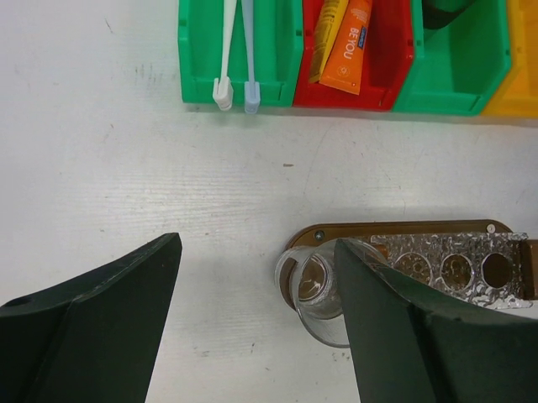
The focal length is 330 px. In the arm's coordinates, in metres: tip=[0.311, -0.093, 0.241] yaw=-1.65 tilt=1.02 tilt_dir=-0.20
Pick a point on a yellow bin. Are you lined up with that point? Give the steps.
Yellow bin: at (514, 98)
Going straight down, the gripper lands at: (226, 244)
Gap right in the picture ≈ 0.347 m
Gap up in the picture ≈ 0.182 m
Picture right, in the arm's axes = (cos(yaw), sin(yaw)) = (cos(-1.65), sin(-1.65)) = (-0.079, -0.997)
Picture up, in the arm's axes = (-sin(yaw), cos(yaw)) = (0.997, -0.079)
Move = gap right × picture right + gap up × picture up = 0.347 × (-0.079, -0.997) + 0.182 × (0.997, -0.079) = (0.154, -0.360) m
New position = tip + move = (0.311, -0.093) + (0.154, -0.360) = (0.465, -0.453) m
Length of the move = √(0.154² + (-0.360)²) = 0.392 m
Lined up (within 0.02 m)? 0.392 ≥ 0.02, so no
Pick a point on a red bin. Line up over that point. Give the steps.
Red bin: at (389, 50)
Going straight down, the gripper lands at: (226, 244)
Gap right in the picture ≈ 0.172 m
Gap up in the picture ≈ 0.216 m
Picture right, in the arm's axes = (cos(yaw), sin(yaw)) = (cos(-1.65), sin(-1.65)) = (-0.079, -0.997)
Picture up, in the arm's axes = (-sin(yaw), cos(yaw)) = (0.997, -0.079)
Move = gap right × picture right + gap up × picture up = 0.172 × (-0.079, -0.997) + 0.216 × (0.997, -0.079) = (0.202, -0.189) m
New position = tip + move = (0.311, -0.093) + (0.202, -0.189) = (0.513, -0.282) m
Length of the move = √(0.202² + (-0.189)²) = 0.277 m
Lined up to begin with (within 0.02 m)? 0.277 ≥ 0.02, so no
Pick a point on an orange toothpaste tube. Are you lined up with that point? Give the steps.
Orange toothpaste tube: at (342, 73)
Going straight down, the gripper lands at: (226, 244)
Gap right in the picture ≈ 0.120 m
Gap up in the picture ≈ 0.189 m
Picture right, in the arm's axes = (cos(yaw), sin(yaw)) = (cos(-1.65), sin(-1.65)) = (-0.079, -0.997)
Picture up, in the arm's axes = (-sin(yaw), cos(yaw)) = (0.997, -0.079)
Move = gap right × picture right + gap up × picture up = 0.120 × (-0.079, -0.997) + 0.189 × (0.997, -0.079) = (0.179, -0.135) m
New position = tip + move = (0.311, -0.093) + (0.179, -0.135) = (0.490, -0.228) m
Length of the move = √(0.179² + (-0.135)²) = 0.224 m
Lined up (within 0.02 m)? 0.224 ≥ 0.02, so no
